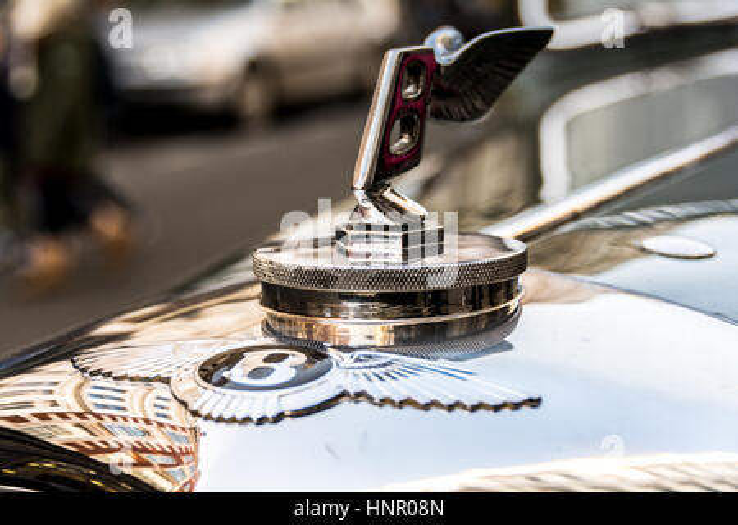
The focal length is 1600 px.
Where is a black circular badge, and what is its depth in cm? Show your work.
Location: (264, 368)
Edges: (197, 373), (333, 365)
Size in pixels = √((333 − 197)² + (373 − 365)²) = 136 px
Physical size ≈ 4.5 cm
Depth = focal length × physical size / size in pixels = 1600 × 4.5 / 136 = 52.9 cm
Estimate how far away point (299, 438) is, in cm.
49.9
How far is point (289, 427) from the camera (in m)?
0.502
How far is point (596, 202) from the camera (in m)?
0.713
